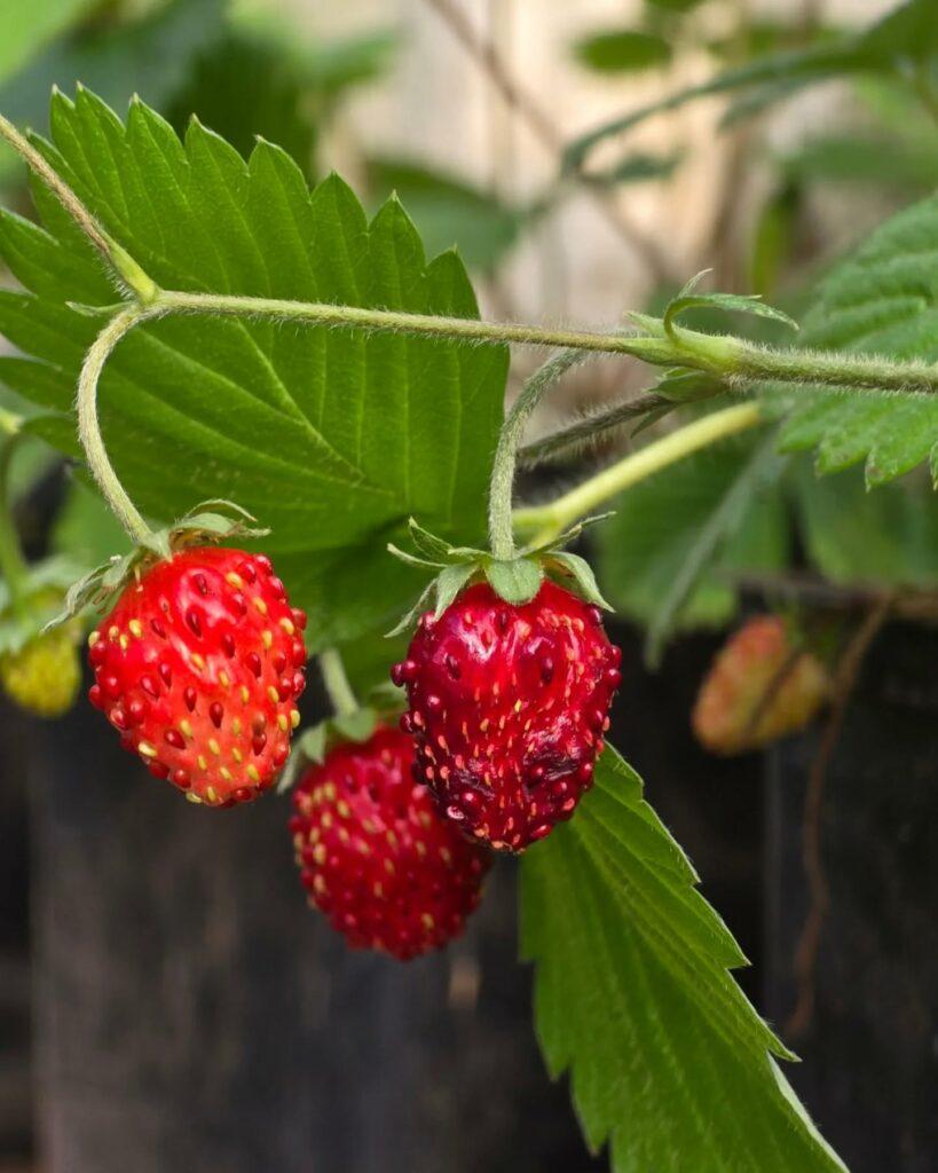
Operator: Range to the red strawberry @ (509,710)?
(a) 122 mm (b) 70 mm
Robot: a
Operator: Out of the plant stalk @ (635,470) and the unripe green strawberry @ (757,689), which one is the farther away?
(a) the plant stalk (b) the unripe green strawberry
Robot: b
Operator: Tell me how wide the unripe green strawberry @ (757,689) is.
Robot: 9 mm
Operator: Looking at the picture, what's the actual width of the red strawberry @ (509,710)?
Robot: 12 mm
